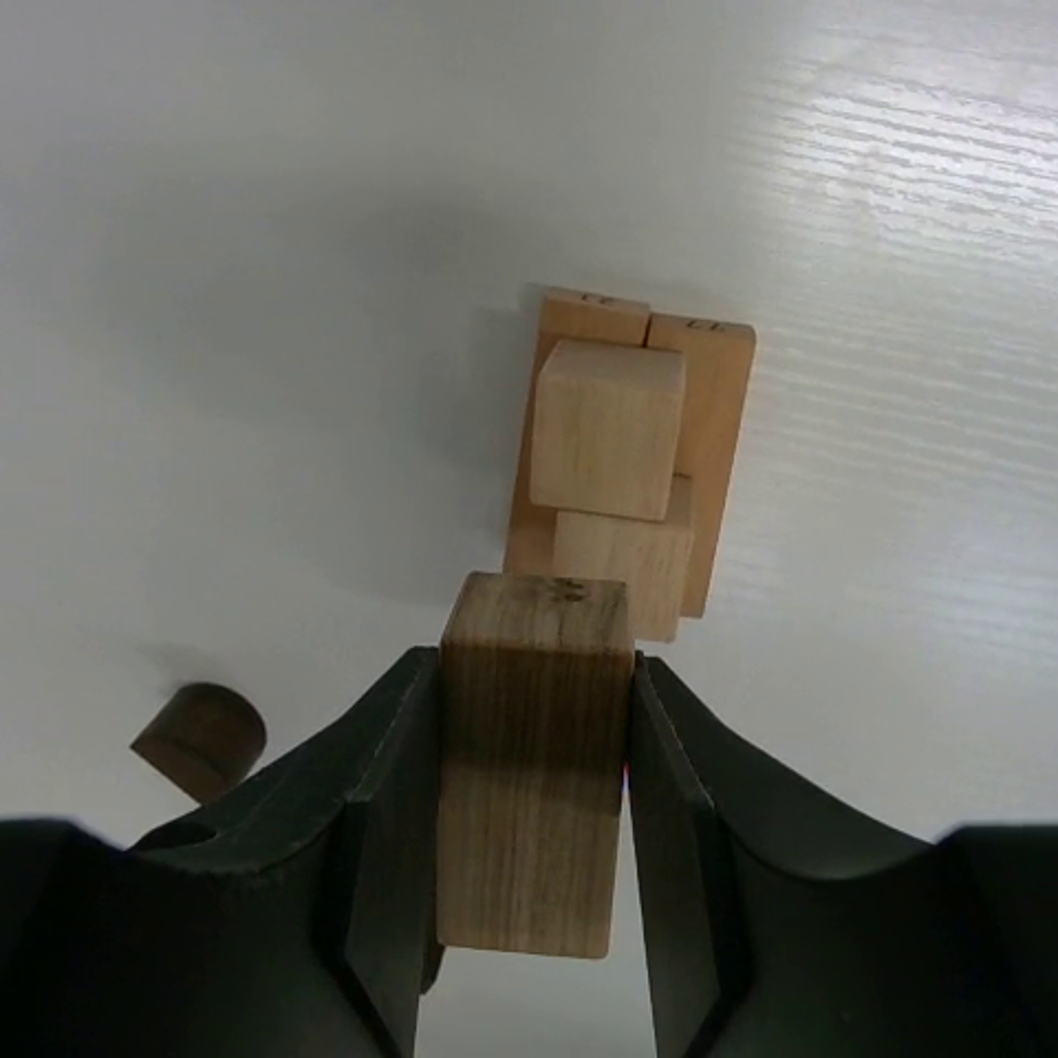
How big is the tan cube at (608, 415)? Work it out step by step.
Real span: about 3.7 cm
Edge pixels: (598, 512), (615, 348)
Apparent span = sqrt((615 - 598)^2 + (512 - 348)^2) = 165 px
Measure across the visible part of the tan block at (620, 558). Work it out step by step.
Real span: about 3.0 cm
Edge pixels: (554, 558), (688, 558)
Apparent span = 688 - 554 = 134 px
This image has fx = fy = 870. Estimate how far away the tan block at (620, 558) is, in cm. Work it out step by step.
Depth = focal length * real span / apparent span = 870 * 3.0 / 134 = 19.5 cm
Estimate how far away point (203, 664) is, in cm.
28.0
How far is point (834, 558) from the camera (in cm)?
22.9
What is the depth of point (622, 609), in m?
0.140
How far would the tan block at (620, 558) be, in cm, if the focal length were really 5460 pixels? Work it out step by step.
Depth = focal length * real span / apparent span = 5460 * 3.0 / 134 = 122.2 cm
